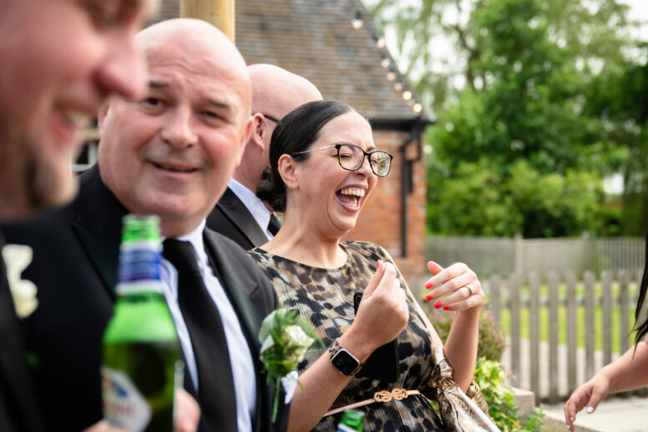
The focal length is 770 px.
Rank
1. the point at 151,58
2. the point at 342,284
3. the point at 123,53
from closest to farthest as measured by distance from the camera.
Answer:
the point at 123,53
the point at 151,58
the point at 342,284

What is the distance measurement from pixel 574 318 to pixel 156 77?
8.88 metres

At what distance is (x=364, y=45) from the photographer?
15415mm

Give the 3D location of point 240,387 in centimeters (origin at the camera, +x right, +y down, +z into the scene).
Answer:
(-18, 36, 164)

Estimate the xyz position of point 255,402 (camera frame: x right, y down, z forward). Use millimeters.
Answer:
(-147, 403, 1673)

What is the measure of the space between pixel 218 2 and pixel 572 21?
29635mm

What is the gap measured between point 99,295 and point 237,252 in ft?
1.93

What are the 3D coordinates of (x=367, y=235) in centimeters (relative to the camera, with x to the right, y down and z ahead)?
(78, 35, 1365)

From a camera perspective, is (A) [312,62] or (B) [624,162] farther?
(B) [624,162]

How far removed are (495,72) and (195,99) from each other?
2674 centimetres

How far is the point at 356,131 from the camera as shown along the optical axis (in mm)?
2837

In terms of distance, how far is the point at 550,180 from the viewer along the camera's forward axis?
2529cm

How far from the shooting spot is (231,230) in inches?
129

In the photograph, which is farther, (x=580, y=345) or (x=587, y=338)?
(x=580, y=345)

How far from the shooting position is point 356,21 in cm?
936

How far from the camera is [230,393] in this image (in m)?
1.57

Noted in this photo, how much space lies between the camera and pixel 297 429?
2189mm

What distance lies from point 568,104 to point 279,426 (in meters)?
28.0

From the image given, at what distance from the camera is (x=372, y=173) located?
2.86 metres

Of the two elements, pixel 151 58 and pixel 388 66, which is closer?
pixel 151 58

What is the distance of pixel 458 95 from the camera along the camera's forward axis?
30987mm

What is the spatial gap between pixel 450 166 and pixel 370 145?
24963 millimetres

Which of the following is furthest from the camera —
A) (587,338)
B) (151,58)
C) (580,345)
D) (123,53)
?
(580,345)
